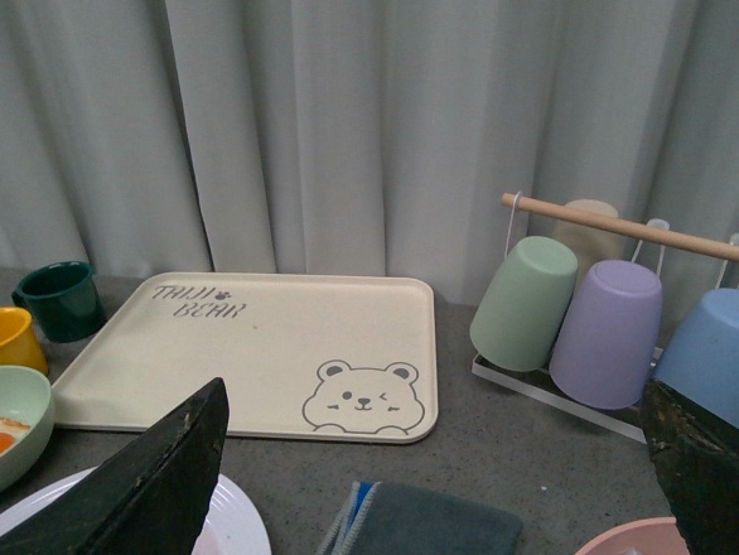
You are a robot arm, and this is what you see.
Prompt: Tell me how far into the scene the cup rack at (634, 231) sits, measured from the camera. A rough figure will do.
Response: approx. 0.44 m

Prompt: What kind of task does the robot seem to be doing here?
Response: Probably tidying or arranging tableware

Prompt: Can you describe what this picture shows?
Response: Two dark gripper fingers reach over a dark grey tabletop holding a cream tray with a winking bear drawing, a folded cloth, pastel cups upside down on a rack, and assorted mugs and dishes, with a grey curtain behind.

